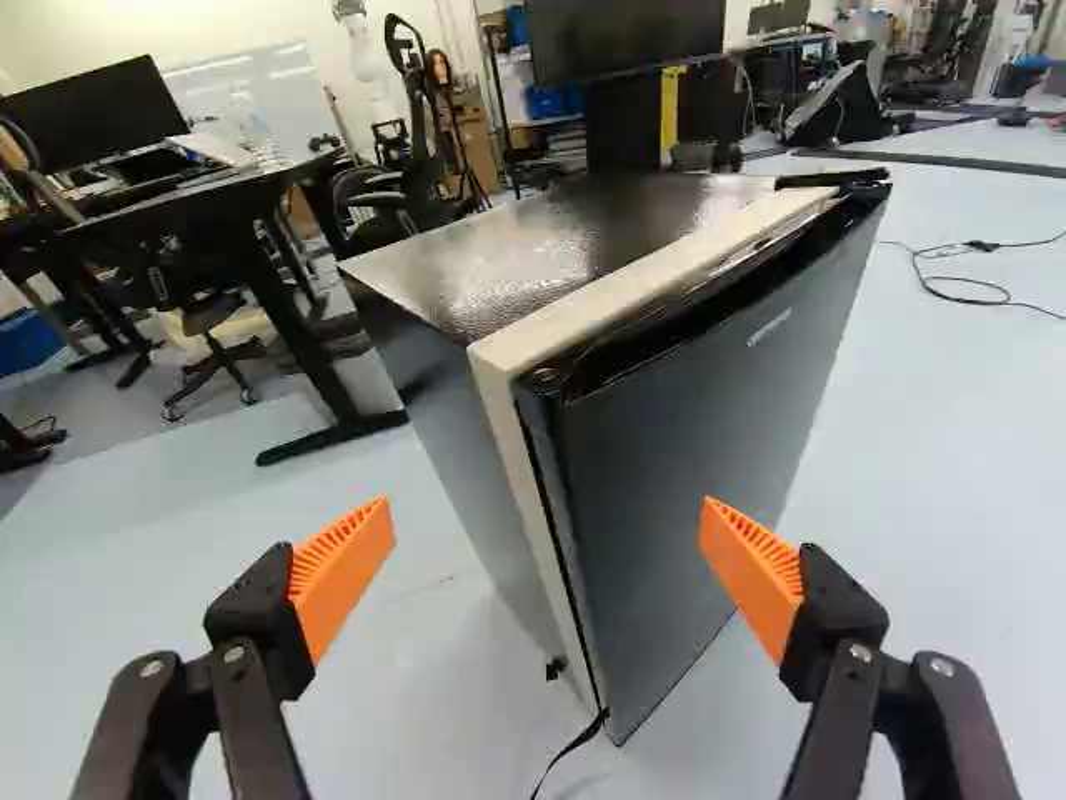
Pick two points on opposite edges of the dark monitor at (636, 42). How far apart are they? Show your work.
Real size: about 159.7 cm
Endpoints: (530, 42), (722, 42)
Apparent size = 722 - 530 = 192 px
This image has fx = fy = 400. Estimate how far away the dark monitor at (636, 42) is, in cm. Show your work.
Distance = focal length * real size / apparent size = 400 * 159.7 / 192 = 332.7 cm
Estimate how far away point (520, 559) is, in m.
0.495
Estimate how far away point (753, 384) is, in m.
0.373
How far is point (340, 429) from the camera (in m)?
1.466
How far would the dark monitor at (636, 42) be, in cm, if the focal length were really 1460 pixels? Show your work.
Distance = focal length * real size / apparent size = 1460 * 159.7 / 192 = 1214.4 cm
